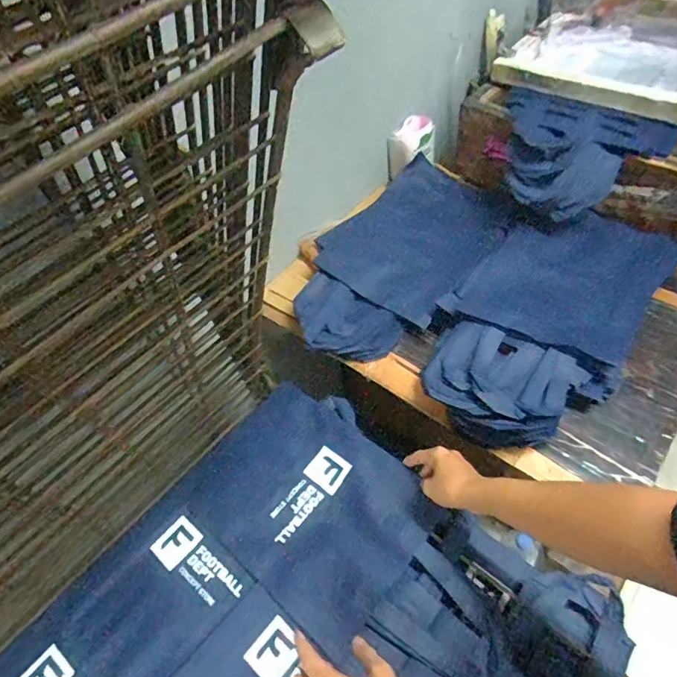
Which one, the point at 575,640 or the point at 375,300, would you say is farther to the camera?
the point at 375,300

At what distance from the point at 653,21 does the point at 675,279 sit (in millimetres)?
600

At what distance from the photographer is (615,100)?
2.856 ft

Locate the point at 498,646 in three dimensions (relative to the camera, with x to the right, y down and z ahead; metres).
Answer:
(0.192, 0.370, 0.558)

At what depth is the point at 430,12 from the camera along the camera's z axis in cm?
111.5

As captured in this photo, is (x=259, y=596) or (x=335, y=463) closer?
(x=259, y=596)

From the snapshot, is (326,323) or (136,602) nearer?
(136,602)

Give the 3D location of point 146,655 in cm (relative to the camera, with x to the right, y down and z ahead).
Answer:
(-25.0, 41.3, 61.7)

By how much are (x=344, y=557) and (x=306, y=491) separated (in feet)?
0.37

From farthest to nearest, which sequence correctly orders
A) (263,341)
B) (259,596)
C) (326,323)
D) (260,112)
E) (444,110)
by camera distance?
(444,110) → (263,341) → (326,323) → (259,596) → (260,112)

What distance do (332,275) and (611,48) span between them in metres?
0.80

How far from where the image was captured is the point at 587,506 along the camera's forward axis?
0.44 meters

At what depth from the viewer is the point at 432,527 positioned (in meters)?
0.65

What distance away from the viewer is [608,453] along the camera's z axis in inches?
25.95

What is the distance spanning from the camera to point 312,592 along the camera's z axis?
2.044ft

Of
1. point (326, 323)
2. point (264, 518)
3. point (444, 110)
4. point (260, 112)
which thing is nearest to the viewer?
point (260, 112)

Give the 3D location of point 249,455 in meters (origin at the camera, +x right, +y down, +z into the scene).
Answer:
(-0.141, 0.186, 0.757)

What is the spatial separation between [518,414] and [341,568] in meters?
0.32

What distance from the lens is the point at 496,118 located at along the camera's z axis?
3.207 ft

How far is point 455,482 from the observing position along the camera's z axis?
57.2cm

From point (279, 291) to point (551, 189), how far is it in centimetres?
53.8

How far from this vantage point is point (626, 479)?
0.64 meters

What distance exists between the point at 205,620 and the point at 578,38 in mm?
1286
